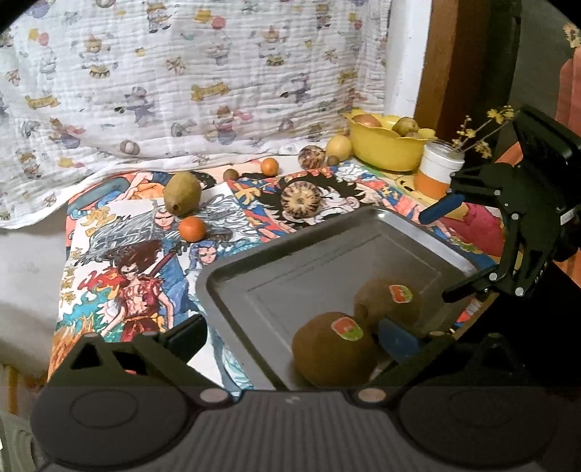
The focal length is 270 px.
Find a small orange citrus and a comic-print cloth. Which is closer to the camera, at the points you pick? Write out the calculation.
Small orange citrus: at (193, 229), depth ≈ 30.6 cm
Comic-print cloth: at (120, 261), depth ≈ 26.3 cm
Compare the depths: 26.3 < 30.6
Closer to the camera: comic-print cloth
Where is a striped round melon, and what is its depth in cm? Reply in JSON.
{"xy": [301, 200], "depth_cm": 35.4}
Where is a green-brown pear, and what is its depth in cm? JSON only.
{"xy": [182, 198], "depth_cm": 33.0}
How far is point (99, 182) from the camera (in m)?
0.369
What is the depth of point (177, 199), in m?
0.326
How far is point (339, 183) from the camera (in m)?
0.469
